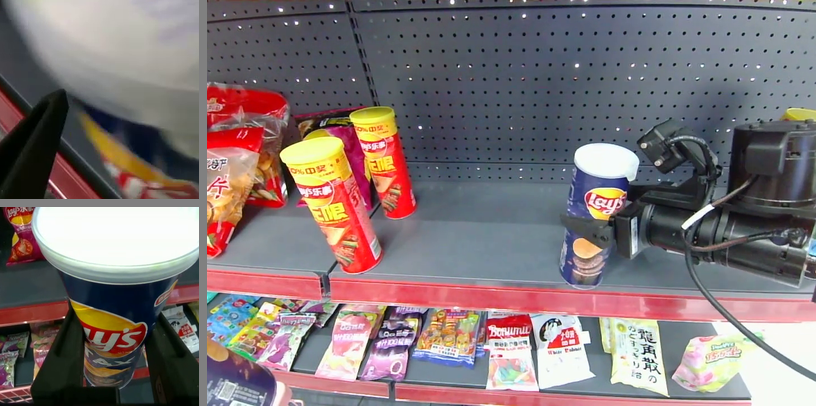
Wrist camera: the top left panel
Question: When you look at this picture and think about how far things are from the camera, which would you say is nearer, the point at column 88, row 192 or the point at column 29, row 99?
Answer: Looks like the point at column 88, row 192.

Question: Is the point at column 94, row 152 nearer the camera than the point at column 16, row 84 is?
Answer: yes

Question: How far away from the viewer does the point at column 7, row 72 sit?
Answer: The depth is 32.6 cm.

